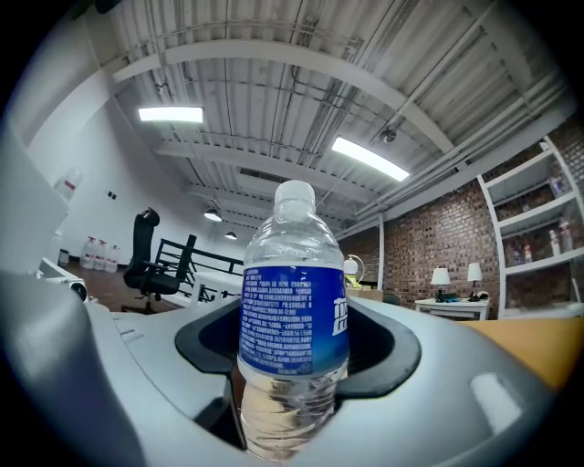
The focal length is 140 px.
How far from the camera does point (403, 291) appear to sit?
202.5 centimetres

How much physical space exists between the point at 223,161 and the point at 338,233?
419.2 centimetres

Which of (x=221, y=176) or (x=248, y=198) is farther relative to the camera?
(x=248, y=198)

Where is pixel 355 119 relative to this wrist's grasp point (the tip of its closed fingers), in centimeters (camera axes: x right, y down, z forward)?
(90.1, -163.5, 144.4)

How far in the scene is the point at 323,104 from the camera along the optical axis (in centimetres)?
145.3

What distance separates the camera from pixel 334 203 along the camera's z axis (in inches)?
139.45

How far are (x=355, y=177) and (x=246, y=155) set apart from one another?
230.5cm

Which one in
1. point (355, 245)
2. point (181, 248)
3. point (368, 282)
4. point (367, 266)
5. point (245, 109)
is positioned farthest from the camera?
point (355, 245)

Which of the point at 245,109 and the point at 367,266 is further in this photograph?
the point at 367,266

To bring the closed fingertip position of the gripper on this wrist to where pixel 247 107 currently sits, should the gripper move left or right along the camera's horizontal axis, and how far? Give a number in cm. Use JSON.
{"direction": "left", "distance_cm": 67.3}

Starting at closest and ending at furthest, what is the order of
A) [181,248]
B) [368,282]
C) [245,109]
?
[245,109] → [181,248] → [368,282]

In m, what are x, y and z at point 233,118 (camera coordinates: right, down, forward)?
(-0.986, -1.858, 1.790)

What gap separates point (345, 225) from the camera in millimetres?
4844

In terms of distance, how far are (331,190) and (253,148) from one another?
1795 mm

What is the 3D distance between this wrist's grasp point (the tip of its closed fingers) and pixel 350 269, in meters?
1.159

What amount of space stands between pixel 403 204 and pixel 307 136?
7.821 ft

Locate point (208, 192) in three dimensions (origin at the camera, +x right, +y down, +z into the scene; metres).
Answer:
(-2.836, -1.265, 4.121)

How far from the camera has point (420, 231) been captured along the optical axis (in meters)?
1.996

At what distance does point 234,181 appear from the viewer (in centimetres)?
371.6

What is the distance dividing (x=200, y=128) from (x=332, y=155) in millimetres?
2573

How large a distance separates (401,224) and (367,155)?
186.8 cm

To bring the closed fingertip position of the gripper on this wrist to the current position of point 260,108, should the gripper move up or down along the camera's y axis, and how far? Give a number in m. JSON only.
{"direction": "up", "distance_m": 1.870}

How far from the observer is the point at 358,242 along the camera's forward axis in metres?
3.816

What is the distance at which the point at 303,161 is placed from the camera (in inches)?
102.39

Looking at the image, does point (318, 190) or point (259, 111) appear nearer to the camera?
point (259, 111)

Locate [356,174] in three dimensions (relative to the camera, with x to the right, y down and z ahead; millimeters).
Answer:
(1325, -1166, 2607)

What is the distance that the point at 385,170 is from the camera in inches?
62.69
